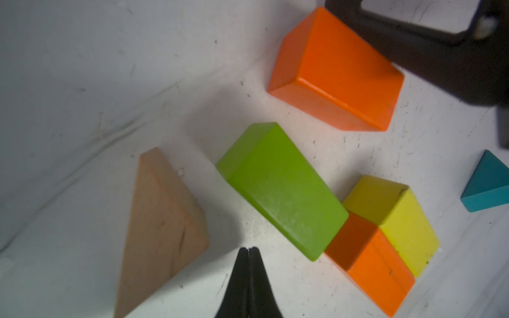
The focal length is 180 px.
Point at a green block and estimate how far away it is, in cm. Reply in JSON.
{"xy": [264, 166], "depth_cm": 7.1}
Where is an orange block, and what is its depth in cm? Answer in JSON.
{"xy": [333, 77], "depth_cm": 7.7}
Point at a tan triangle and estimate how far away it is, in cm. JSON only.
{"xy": [167, 240], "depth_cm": 6.3}
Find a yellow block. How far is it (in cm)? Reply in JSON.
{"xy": [380, 200], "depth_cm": 10.9}
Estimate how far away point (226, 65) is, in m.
0.090
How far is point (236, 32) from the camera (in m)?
0.089
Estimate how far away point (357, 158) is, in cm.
12.8
